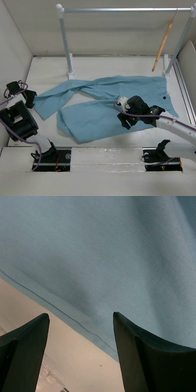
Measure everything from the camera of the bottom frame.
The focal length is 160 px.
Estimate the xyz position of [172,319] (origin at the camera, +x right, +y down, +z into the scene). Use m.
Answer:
(0.095, 0.033, 0.214)

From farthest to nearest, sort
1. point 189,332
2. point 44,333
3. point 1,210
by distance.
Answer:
point 189,332, point 1,210, point 44,333

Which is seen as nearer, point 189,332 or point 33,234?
point 33,234

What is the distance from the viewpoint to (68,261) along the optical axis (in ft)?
0.631

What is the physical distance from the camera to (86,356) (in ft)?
0.766

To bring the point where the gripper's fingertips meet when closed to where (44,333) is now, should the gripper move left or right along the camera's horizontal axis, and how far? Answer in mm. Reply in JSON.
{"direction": "left", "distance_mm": 28}

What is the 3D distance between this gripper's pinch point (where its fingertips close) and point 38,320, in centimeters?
4.1

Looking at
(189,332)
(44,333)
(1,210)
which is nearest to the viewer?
(44,333)

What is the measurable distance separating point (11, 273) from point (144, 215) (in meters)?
0.172

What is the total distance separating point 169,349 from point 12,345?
0.071m

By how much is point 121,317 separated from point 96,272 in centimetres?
8.4

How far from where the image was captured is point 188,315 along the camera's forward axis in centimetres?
21.2

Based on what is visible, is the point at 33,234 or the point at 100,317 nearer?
the point at 33,234

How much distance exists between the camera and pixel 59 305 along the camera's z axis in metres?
0.210

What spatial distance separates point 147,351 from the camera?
68 millimetres

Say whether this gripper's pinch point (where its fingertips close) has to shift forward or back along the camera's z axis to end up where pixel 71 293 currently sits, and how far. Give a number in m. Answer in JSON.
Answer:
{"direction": "forward", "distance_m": 0.056}

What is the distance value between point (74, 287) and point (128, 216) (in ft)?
0.331

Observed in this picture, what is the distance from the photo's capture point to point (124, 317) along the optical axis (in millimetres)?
129

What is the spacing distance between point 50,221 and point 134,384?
17.7 centimetres

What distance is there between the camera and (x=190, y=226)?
17.7cm

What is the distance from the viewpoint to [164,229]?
0.178 metres

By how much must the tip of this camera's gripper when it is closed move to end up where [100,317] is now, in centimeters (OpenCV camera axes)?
(1.9, 1.1, 6.6)

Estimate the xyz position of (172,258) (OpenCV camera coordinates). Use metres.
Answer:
(0.085, -0.040, 0.189)

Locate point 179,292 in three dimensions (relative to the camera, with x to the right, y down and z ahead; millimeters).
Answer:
(98, -1, 203)

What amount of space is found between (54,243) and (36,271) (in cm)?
4.1

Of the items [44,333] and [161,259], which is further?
[161,259]

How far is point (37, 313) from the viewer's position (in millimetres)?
214
